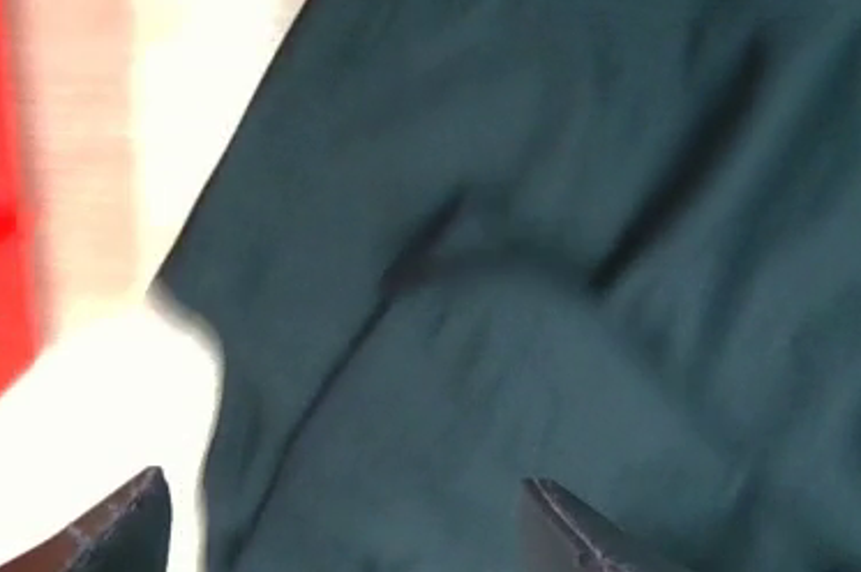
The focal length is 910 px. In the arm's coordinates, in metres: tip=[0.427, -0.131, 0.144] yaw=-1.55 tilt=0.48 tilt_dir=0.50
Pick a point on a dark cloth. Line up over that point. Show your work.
Dark cloth: at (661, 176)
Where the gripper would land: (456, 253)
Offset right in the image ~ 0.054 m
Offset up in the image ~ 0.026 m
Image right, in the arm's axes = (cos(yaw), sin(yaw)) = (cos(-1.55), sin(-1.55)) = (0.021, -1.000)
Image up, in the arm's axes = (-sin(yaw), cos(yaw)) = (1.000, 0.021)
Move = offset right * image right + offset up * image up = 0.054 * (0.021, -1.000) + 0.026 * (1.000, 0.021) = (0.027, -0.053) m
Target = tip + move = (0.427, -0.131) + (0.027, -0.053) = (0.454, -0.184) m
Distance to move = sqrt(0.027**2 + (-0.053)**2) = 0.059 m
Lined up already (within 0.02 m)? 0.059 >= 0.02, so no
